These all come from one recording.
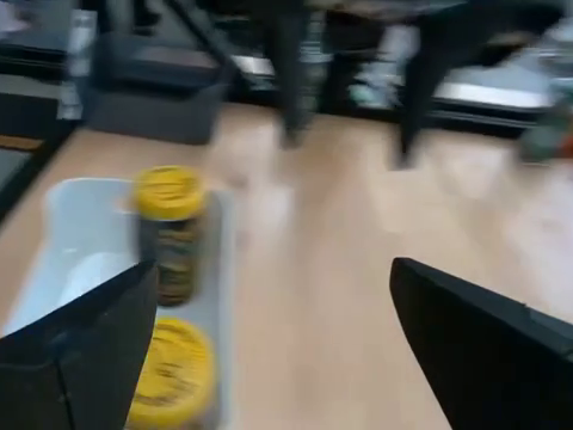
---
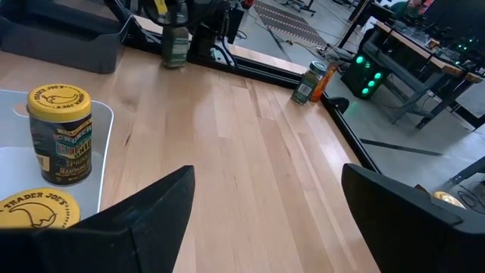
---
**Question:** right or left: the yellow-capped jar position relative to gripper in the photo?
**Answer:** left

